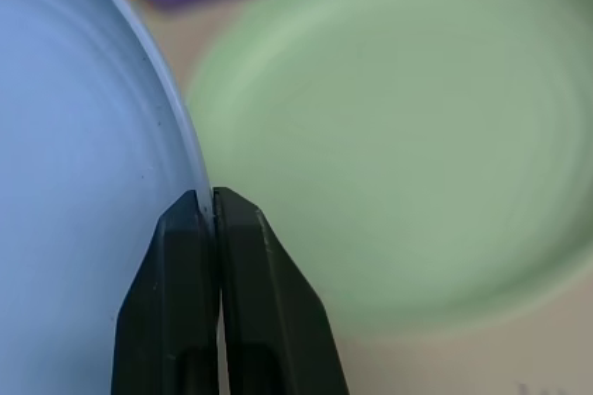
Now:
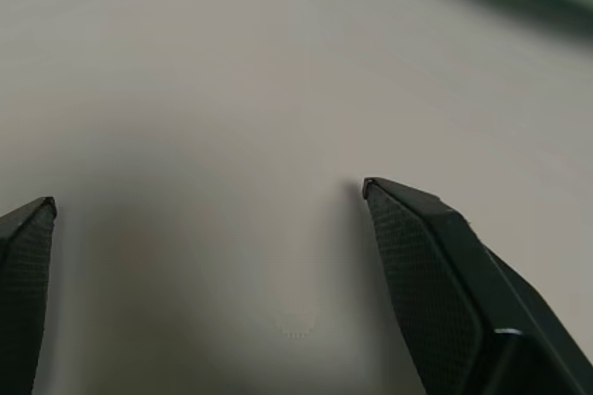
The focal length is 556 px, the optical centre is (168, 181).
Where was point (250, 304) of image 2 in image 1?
out of view
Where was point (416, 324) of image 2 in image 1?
on the gripper
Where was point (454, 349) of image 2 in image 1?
on the gripper
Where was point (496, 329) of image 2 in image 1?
on the gripper
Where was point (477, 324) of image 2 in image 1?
on the gripper
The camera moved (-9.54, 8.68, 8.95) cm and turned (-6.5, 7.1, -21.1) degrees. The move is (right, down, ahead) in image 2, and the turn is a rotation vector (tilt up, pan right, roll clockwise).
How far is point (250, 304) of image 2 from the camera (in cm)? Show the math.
In image 1: out of view, so can't triangulate
Estimated depth ≈ 15.0 cm
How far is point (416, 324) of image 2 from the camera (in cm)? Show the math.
In image 1: it moves with the camera, so can't triangulate
Estimated depth ≈ 10.1 cm
